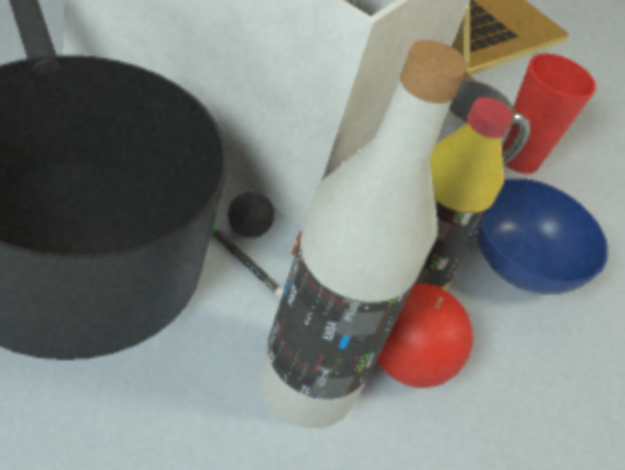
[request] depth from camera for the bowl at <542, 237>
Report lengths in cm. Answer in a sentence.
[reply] The z-distance from the camera to the bowl at <542, 237> is 76.2 centimetres.
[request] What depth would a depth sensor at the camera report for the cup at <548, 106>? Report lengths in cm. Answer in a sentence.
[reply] The cup at <548, 106> sits 75.7 centimetres from the camera.
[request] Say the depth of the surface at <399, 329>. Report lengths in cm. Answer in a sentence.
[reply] The surface at <399, 329> sits 58.9 centimetres from the camera.
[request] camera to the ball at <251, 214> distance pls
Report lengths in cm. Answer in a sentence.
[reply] Relative to the camera, the ball at <251, 214> sits at a depth of 66.4 centimetres.
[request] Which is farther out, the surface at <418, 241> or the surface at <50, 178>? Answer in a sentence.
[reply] Of the surface at <418, 241> and the surface at <50, 178>, the more distant from the viewpoint is the surface at <50, 178>.
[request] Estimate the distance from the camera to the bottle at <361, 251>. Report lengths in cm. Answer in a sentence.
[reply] The distance from the camera to the bottle at <361, 251> comes out to 45.2 centimetres.
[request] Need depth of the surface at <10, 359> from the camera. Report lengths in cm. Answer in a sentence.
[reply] Looking through the camera, the surface at <10, 359> is about 57.6 centimetres away.
